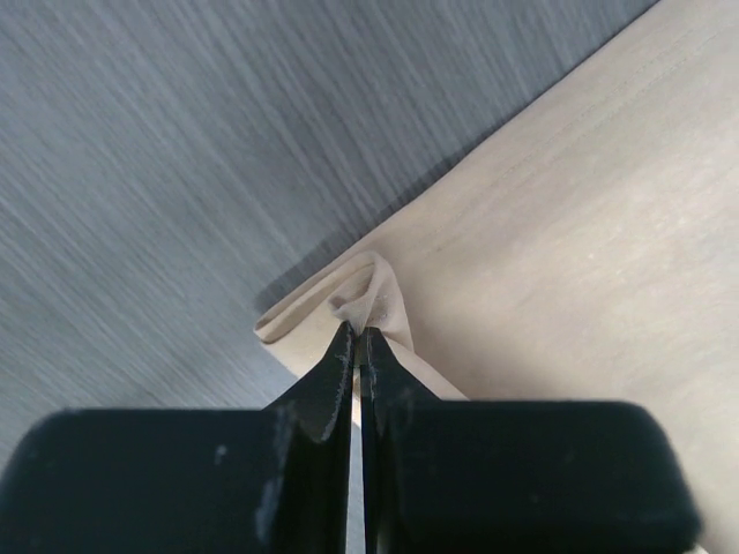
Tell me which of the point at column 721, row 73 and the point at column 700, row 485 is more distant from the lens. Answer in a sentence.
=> My answer is the point at column 700, row 485.
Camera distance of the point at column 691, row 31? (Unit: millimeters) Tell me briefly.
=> Close to 153 mm.
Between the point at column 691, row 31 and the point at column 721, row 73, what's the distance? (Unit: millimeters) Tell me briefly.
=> Just about 20 mm.
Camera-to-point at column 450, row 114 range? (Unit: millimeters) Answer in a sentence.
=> It's roughly 162 mm from the lens.
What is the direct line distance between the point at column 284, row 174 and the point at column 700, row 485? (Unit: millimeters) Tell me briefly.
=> Roughly 276 mm.
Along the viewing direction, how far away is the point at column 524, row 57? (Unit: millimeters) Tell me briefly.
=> About 155 mm from the camera.
